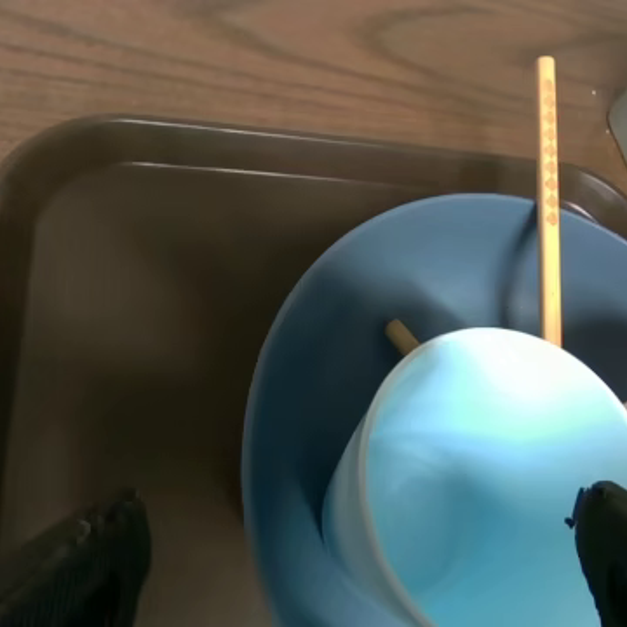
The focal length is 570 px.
How far should the end effector advance along its axis to be level with the cup at (495, 471)? Tell me briefly. Still 3.0 inches.
Which way to the cup at (495, 471) from the tool tip, left or right? Tell me briefly. Right.
